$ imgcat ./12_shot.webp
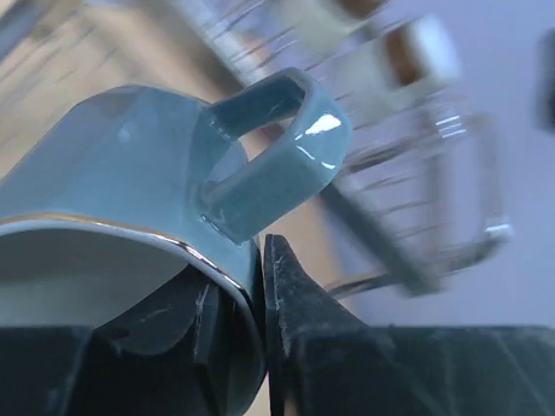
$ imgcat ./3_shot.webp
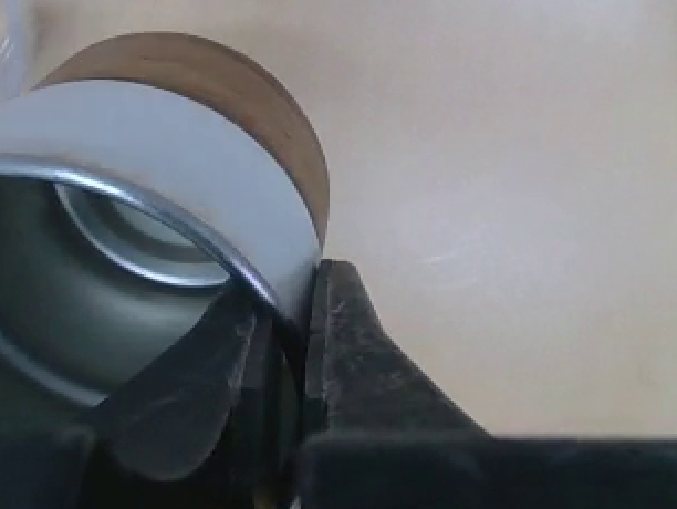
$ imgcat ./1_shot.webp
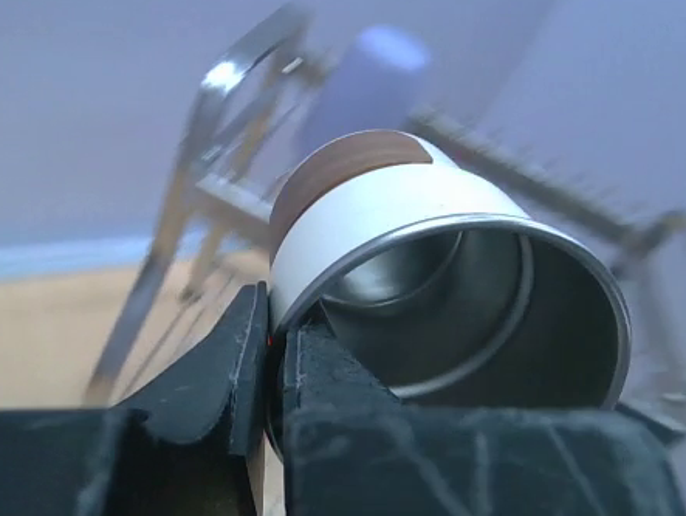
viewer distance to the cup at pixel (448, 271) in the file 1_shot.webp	18.4 centimetres
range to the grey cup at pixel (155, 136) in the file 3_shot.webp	12.2 centimetres
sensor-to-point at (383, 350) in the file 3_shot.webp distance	10.1 centimetres
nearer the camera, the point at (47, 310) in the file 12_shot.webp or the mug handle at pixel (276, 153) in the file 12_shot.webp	the mug handle at pixel (276, 153) in the file 12_shot.webp
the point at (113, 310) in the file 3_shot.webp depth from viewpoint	17.8 centimetres
